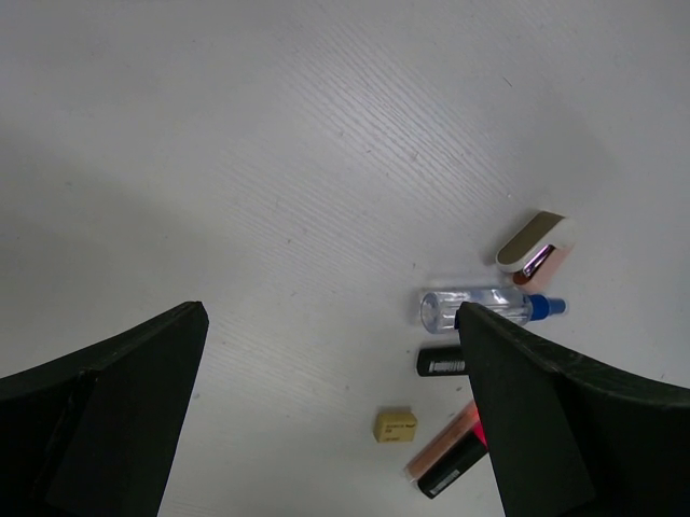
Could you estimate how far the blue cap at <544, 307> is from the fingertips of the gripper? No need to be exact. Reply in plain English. 26 cm from the fingertips.
